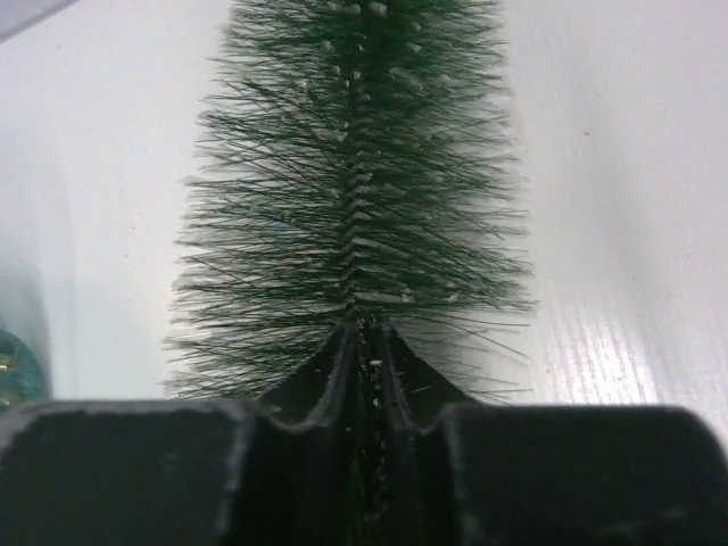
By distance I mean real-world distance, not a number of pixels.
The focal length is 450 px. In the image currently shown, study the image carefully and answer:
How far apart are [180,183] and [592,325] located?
0.229 m

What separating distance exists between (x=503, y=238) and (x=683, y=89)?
97 millimetres

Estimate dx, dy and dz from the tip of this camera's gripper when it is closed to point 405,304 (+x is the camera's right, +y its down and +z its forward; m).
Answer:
(0.015, -0.006, 0.021)

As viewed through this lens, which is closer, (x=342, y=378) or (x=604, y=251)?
(x=342, y=378)

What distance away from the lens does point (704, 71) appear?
0.187 meters

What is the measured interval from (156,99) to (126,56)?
39 millimetres

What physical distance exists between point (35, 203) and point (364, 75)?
0.245m

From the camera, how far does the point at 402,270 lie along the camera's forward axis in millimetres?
170

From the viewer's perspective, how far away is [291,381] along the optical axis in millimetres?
90

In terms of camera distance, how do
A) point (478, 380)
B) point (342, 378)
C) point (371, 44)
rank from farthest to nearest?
point (478, 380), point (371, 44), point (342, 378)

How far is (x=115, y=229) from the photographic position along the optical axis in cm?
26.8

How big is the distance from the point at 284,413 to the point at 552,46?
0.209 meters

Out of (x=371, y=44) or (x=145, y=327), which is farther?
(x=145, y=327)

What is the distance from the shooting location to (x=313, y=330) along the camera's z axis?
159 mm

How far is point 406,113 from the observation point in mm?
184

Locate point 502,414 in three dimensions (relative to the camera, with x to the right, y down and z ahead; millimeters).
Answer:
(10, 11, 34)

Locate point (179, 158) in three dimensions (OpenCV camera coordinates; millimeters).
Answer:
(-111, -68, 258)

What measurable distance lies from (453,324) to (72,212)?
0.246 metres

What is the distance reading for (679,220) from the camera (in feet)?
0.609

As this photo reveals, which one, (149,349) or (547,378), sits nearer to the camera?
(547,378)

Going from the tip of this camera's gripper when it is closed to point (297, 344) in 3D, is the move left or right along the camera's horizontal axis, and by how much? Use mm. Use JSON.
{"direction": "left", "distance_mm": 24}

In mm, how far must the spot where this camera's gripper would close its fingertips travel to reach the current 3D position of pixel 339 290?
19

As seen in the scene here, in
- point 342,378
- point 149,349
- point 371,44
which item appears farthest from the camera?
point 149,349

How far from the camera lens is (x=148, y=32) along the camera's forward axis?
0.888ft

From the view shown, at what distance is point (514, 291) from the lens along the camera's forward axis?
0.202 meters

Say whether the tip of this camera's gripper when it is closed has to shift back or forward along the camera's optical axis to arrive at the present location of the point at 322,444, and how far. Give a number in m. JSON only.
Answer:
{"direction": "back", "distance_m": 0.106}

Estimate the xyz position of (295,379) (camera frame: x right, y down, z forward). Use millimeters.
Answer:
(-15, 21, 92)
